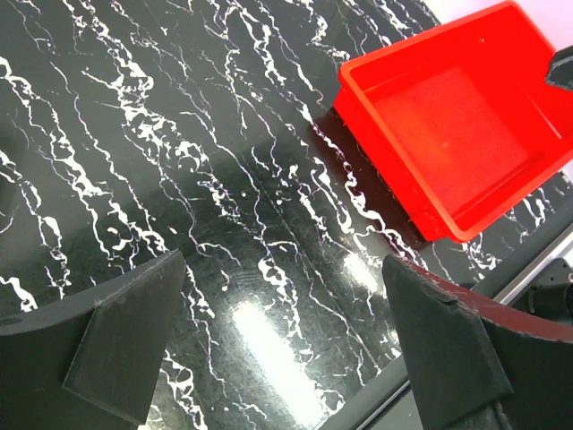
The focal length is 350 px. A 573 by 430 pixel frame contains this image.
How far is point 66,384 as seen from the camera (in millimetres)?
72

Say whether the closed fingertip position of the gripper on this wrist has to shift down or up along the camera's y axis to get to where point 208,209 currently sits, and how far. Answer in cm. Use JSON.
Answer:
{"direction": "up", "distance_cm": 3.1}

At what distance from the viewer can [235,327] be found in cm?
41.4

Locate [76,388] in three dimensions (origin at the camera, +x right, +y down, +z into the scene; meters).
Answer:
(-0.047, 0.037, 0.076)

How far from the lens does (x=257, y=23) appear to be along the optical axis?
1.857 ft

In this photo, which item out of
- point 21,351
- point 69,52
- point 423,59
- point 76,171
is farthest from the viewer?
point 423,59

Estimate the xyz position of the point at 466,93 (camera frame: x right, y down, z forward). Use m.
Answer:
(0.331, -0.231, 0.642)

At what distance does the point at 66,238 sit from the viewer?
0.396m

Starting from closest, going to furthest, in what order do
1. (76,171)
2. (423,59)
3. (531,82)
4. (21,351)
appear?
(21,351), (76,171), (423,59), (531,82)

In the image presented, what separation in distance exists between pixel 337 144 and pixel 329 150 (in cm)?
1.8

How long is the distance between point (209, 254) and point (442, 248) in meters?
0.342

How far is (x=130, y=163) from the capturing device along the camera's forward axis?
1.449 feet

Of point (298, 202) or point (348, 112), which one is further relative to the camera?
point (348, 112)

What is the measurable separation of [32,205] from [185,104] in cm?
22.8

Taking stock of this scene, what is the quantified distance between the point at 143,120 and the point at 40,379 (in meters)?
0.455

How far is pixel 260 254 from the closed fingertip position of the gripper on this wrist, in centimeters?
30.3

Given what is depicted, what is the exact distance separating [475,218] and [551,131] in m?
0.349

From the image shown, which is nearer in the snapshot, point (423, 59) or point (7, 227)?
point (7, 227)

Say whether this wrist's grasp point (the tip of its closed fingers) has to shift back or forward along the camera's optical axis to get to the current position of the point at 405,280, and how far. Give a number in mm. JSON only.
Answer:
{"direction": "back", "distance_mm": 24}

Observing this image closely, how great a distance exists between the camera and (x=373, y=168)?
536 millimetres

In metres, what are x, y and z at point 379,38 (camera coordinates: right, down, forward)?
(0.166, -0.327, 0.628)

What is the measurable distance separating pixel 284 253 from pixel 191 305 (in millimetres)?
131

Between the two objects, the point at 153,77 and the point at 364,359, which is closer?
the point at 364,359

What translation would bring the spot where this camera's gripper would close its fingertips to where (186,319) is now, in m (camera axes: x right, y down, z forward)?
(-0.115, 0.098, 0.254)

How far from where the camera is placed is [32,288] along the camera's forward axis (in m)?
0.373

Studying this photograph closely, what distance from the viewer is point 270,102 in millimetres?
525

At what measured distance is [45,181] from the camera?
409 millimetres
